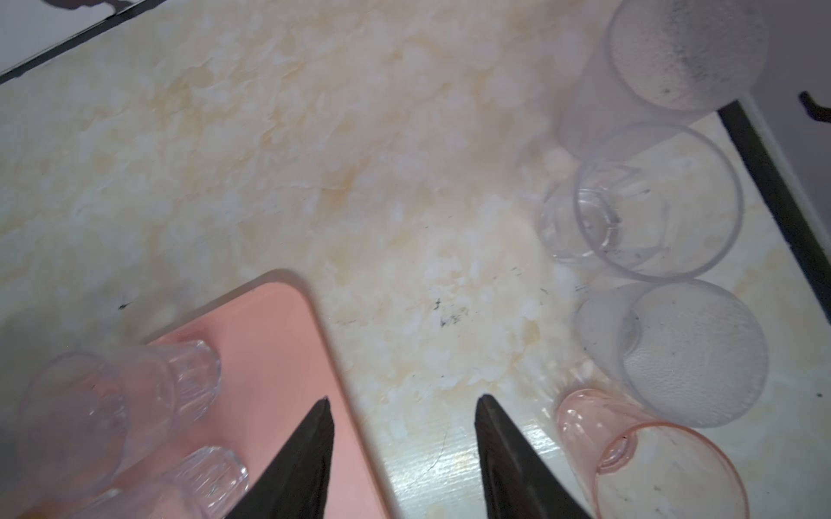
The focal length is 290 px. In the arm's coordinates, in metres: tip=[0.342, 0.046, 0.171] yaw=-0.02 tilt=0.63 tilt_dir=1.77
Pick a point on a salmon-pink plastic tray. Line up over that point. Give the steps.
Salmon-pink plastic tray: at (261, 330)
Spot straight below the gripper: (430, 338)
Gap right in the picture ≈ -0.154 m
Gap up in the picture ≈ 0.006 m
Picture right, in the arm's axes = (cos(yaw), sin(yaw)) = (cos(-0.02), sin(-0.02)) = (1.000, -0.020)
Picture up, in the arm's axes = (-sin(yaw), cos(yaw)) = (0.020, 1.000)
Move = gap right · picture right + gap up · picture up = -0.154 · (1.000, -0.020) + 0.006 · (0.020, 1.000) = (-0.154, 0.009) m
Target = tip + move = (0.342, 0.046) + (-0.154, 0.009) = (0.188, 0.055) m
Length of the move = √((-0.154)² + 0.009²) = 0.154 m
Lined up to begin with (within 0.02 m)? 0.154 ≥ 0.02, so no
